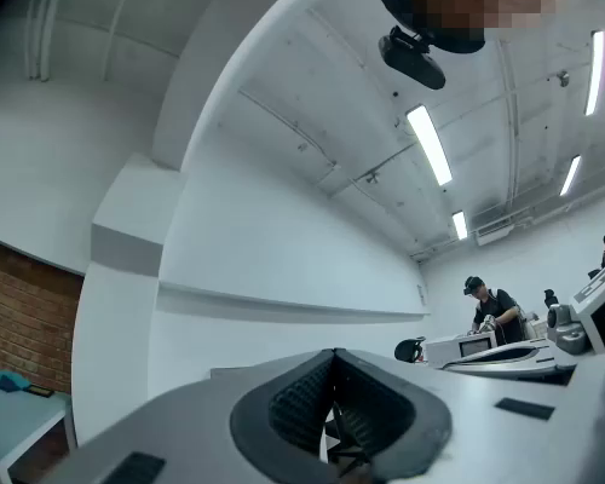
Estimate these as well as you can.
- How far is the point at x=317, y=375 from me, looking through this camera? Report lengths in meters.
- 0.08 meters
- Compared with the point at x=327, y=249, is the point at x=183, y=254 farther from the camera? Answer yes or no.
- No
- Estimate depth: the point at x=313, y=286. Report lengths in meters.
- 1.66 meters
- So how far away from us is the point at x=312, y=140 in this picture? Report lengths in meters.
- 1.92 meters
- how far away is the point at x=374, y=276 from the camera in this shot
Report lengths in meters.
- 2.50 meters
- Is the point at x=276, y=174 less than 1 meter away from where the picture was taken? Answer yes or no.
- No
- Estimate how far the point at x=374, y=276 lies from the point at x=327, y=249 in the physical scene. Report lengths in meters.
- 1.00 meters
